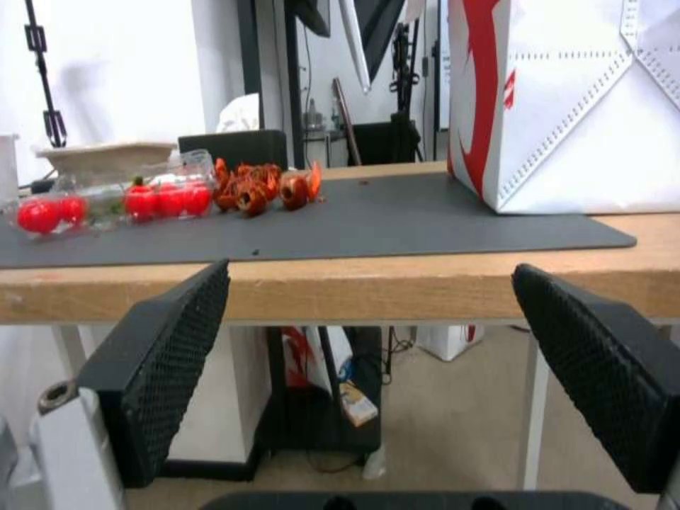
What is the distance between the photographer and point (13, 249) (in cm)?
32.9

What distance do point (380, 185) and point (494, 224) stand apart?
26.3 cm

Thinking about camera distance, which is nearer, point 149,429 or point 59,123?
point 149,429

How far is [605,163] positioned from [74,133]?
3.837 ft

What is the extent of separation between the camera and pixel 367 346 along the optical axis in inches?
59.50

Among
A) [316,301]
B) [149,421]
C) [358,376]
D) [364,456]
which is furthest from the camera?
[358,376]

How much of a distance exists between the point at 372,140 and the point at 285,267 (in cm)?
250.6

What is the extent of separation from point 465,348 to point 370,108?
1.674m

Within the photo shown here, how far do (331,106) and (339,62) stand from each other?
0.845 ft

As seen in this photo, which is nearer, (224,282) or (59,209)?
(224,282)

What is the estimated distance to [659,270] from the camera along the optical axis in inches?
6.98

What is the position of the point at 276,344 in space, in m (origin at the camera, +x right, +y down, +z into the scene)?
(-0.224, 0.227, 1.168)

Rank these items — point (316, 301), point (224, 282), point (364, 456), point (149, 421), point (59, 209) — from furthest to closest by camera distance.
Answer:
point (364, 456)
point (59, 209)
point (316, 301)
point (224, 282)
point (149, 421)

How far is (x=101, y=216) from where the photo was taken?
1.216 feet

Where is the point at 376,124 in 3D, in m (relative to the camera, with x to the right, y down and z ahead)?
(0.264, -0.762, 2.652)

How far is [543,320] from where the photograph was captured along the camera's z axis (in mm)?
104

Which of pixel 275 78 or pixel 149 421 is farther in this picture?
pixel 275 78

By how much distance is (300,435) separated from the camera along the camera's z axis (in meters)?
1.143

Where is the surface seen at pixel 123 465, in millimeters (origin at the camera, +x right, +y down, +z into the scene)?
(-46, 33, 72)

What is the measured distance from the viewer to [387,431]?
1.241m

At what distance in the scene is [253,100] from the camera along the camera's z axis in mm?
808

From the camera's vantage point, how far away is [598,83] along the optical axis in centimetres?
26.2

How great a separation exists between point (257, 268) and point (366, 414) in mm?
1022
